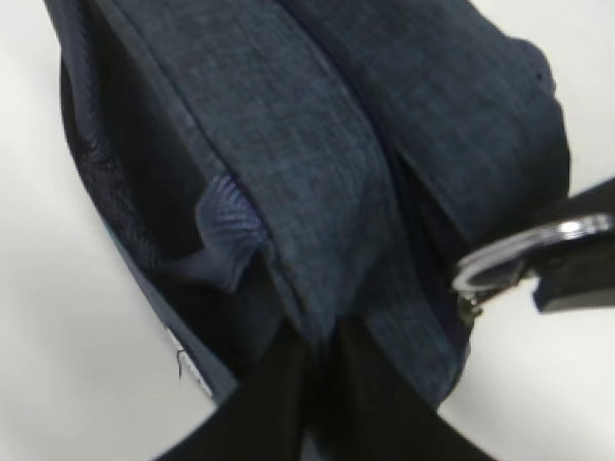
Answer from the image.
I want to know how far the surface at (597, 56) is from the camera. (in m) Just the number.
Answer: 0.392
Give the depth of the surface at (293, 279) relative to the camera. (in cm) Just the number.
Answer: 11.0
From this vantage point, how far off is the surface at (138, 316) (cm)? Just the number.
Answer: 30.2
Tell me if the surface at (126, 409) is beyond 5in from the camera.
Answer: yes
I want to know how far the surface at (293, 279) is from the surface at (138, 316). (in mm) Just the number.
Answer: 219
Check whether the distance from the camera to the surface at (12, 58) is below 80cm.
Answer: yes
